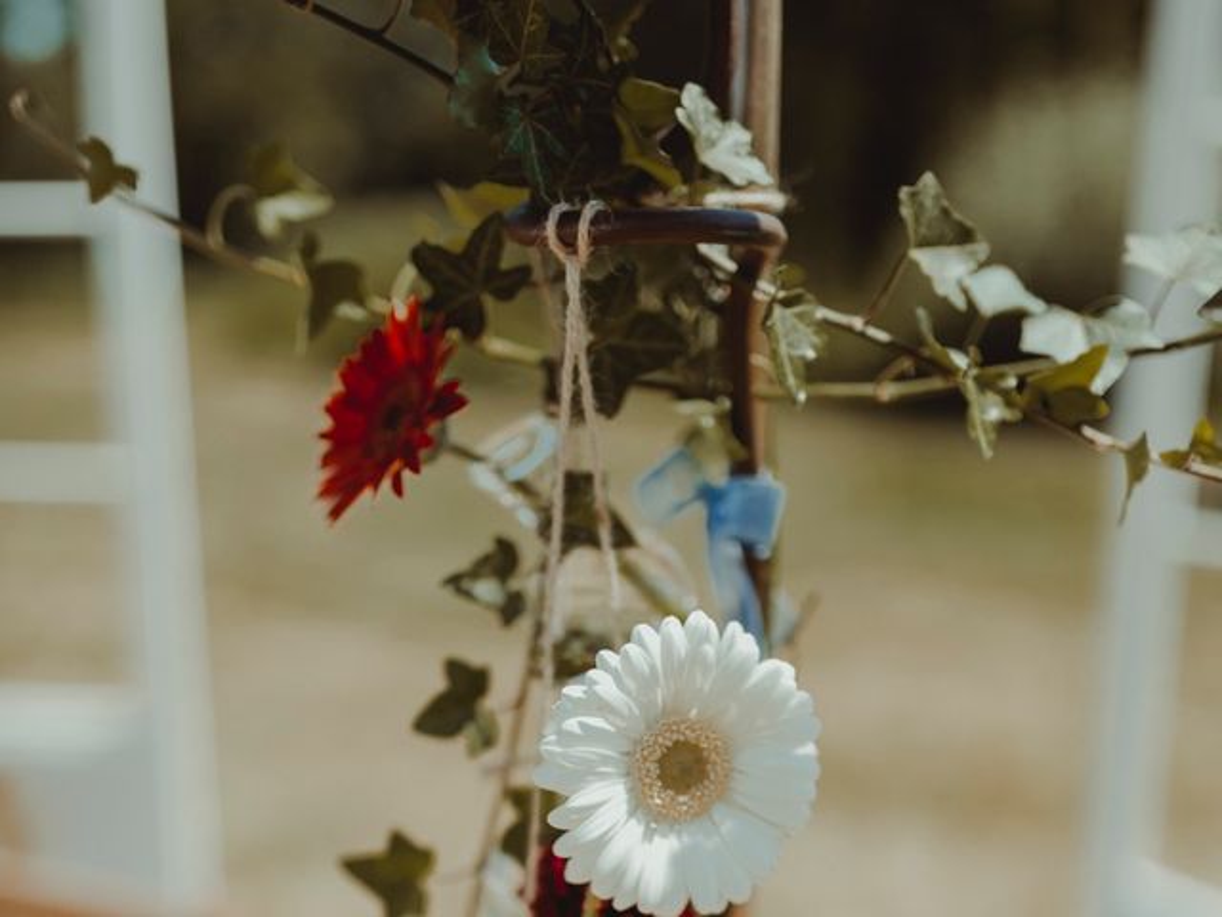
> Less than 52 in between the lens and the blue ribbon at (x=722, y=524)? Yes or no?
yes
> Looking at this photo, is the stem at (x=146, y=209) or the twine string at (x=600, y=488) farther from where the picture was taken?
the stem
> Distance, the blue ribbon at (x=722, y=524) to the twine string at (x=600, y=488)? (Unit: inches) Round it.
3 in
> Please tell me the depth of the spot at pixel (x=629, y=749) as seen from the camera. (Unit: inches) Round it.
27 in
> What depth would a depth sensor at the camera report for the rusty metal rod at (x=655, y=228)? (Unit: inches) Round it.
28 in
